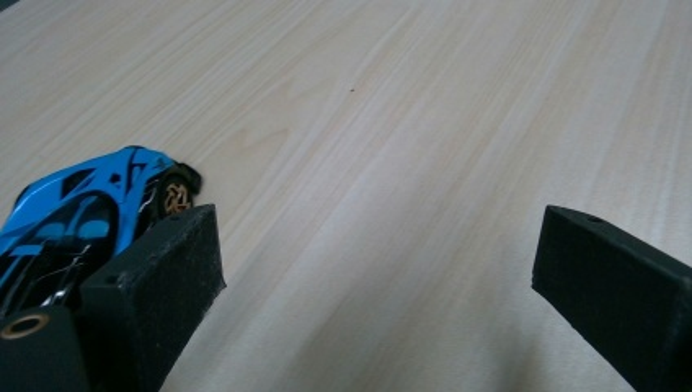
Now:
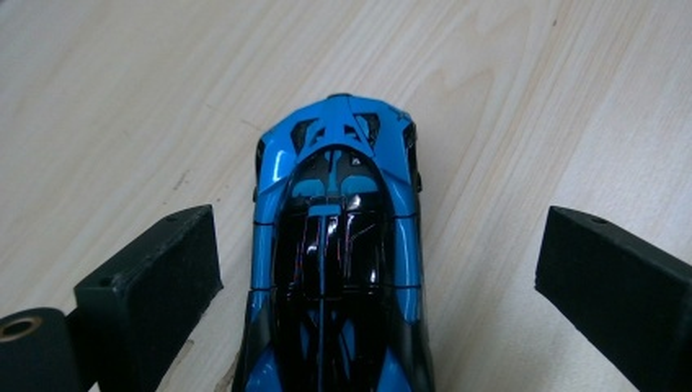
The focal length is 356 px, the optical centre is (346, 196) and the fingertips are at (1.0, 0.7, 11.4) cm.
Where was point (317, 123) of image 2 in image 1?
[94, 171]
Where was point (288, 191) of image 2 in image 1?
[30, 234]
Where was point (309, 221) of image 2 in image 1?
[8, 260]
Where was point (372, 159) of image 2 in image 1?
[119, 205]
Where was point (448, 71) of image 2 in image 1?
[251, 130]
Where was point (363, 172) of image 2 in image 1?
[104, 216]
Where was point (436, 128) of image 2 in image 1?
[223, 180]
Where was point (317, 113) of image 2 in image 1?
[100, 163]
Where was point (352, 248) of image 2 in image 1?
[30, 290]
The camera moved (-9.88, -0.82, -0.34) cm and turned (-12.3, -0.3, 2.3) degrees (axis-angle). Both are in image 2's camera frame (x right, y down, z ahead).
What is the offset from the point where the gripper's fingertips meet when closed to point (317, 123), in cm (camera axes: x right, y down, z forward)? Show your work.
In image 1: (94, 171)
Lens distortion: small
Without the rotation = (94, 171) rotated by (12.3, 0.3, -2.3) degrees = (85, 103)
Disparity in x = 85 - 317 = -232 px
Pixels from centre = 85 - 346 = -261 px
Depth = (focal length * move right - pixels from centre * move ahead) / disparity = (356 * (-9.88) - (-261) * (-0.34)) / (-232) = (-3517.28 - 88.74) / (-232) = -3606.02 / (-232) = 15.5 cm
Right of the camera = (x - centre x) * depth / focal length = (317 - 346) * 15.5 / 356 = -1.3 cm
Down from the camera = (y - centre y) * depth / focal length = (123 - 196) * 15.5 / 356 = -3.2 cm
Offset = (right, down, depth) - fingertips = (-1.3, -3.2, 15.5) - (1.0, 0.7, 11.4) = (-2.3, -3.9, 4.1) cm
Between the fingers? no
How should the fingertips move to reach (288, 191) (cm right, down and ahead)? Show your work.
In image 1: (30, 234)
Lens distortion: small
Without the rotation = (30, 234) rotated by (12.3, 0.3, -2.3) degrees = (35, 170)
Disparity in x = 35 - 288 = -253 px
Pixels from centre = 35 - 346 = -311 px
Depth = (focal length * move right - pixels from centre * move ahead) / disparity = (356 * (-9.88) - (-311) * (-0.34)) / (-253) = (-3517.28 - 105.74) / (-253) = -3623.02 / (-253) = 14.3 cm
Right of the camera = (x - centre x) * depth / focal length = (288 - 346) * 14.3 / 356 = -2.3 cm
Down from the camera = (y - centre y) * depth / focal length = (191 - 196) * 14.3 / 356 = -0.2 cm
Offset = (right, down, depth) - fingertips = (-2.3, -0.2, 14.3) - (1.0, 0.7, 11.4) = (-3.3, -0.9, 2.9) cm
Between the fingers? no
